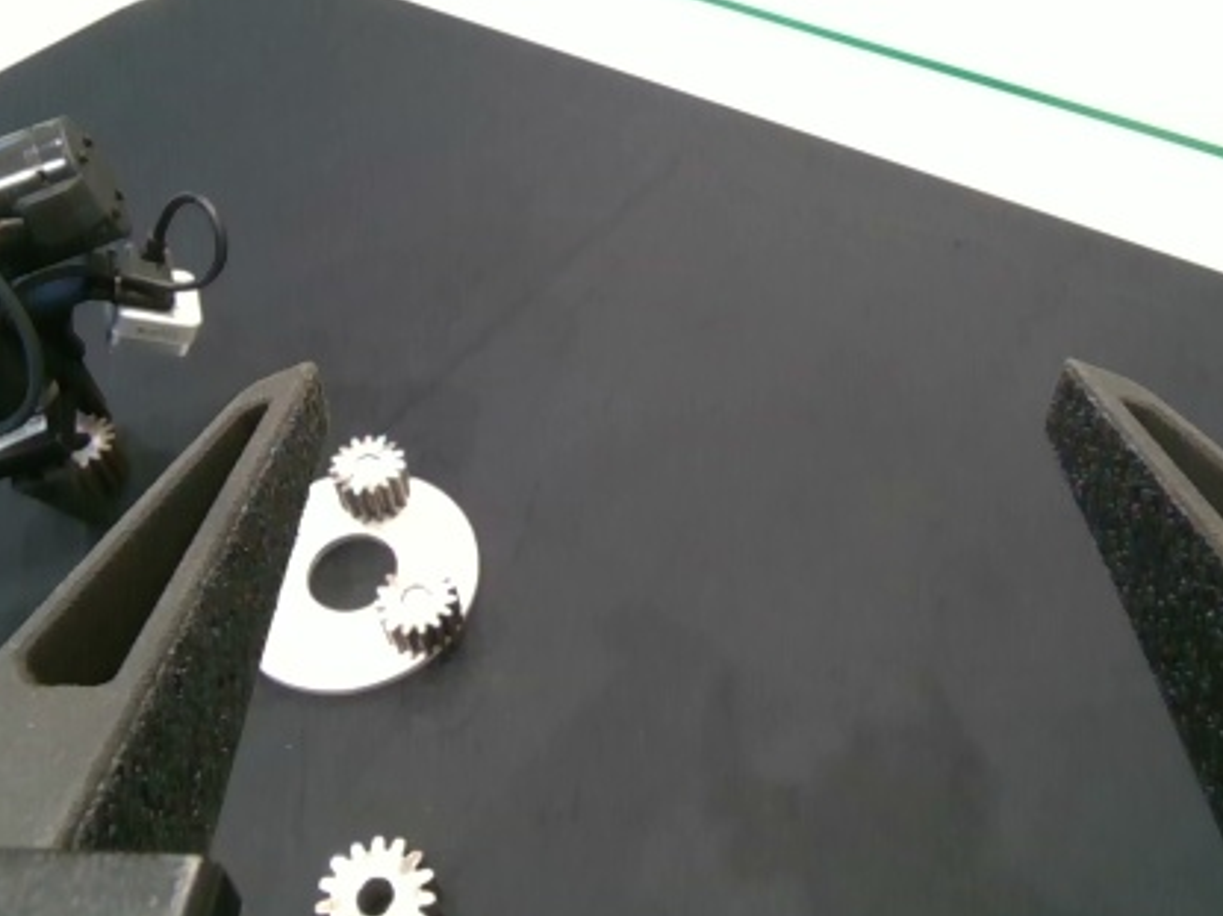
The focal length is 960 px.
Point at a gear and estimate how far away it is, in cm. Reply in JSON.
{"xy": [381, 888], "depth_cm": 42.2}
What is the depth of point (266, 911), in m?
0.425
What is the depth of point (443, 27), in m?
0.918
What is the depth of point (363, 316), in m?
0.666
